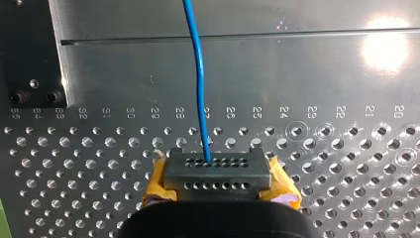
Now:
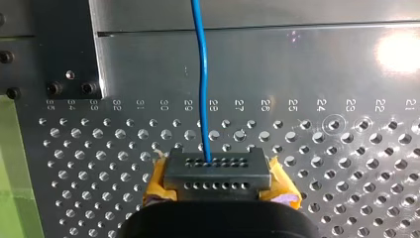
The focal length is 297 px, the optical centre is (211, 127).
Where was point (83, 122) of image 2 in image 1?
[50, 131]
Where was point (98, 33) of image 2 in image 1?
[61, 41]
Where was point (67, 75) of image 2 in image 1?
[31, 84]
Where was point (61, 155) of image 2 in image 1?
[29, 164]
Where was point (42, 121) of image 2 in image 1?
[7, 130]
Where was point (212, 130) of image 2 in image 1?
[179, 137]
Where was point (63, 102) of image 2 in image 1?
[29, 111]
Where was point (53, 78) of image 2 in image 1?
[17, 88]
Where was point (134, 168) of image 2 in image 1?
[102, 176]
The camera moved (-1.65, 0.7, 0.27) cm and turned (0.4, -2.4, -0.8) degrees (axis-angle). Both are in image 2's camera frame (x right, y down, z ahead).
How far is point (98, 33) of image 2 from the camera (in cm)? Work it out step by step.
Match in image 1: (61, 41)
Lens distortion: small
With the camera's turn undone = (61, 41) rotated by (-0.4, 2.4, 0.8) degrees = (78, 43)
Parallax in x = 78 − 98 = -20 px
Pixels from centre = 78 − 211 = -133 px
Depth = (focal length × move right − pixels from centre × move ahead) ÷ parallax = (297 × (-1.65) − (-133) × 0.27) ÷ (-20) = (-490.05 − (-35.91)) ÷ (-20) = -454.14 ÷ (-20) = 22.7 cm
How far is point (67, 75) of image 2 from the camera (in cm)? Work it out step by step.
Match in image 1: (31, 84)
Lens distortion: small
With the camera's turn undone = (31, 84) rotated by (-0.4, 2.4, 0.8) degrees = (48, 85)
Parallax in x = 48 − 67 = -19 px
Pixels from centre = 48 − 211 = -163 px
Depth = (focal length × move right − pixels from centre × move ahead) ÷ parallax = (297 × (-1.65) − (-163) × 0.27) ÷ (-19) = (-490.05 − (-44.01)) ÷ (-19) = -446.04 ÷ (-19) = 23.5 cm
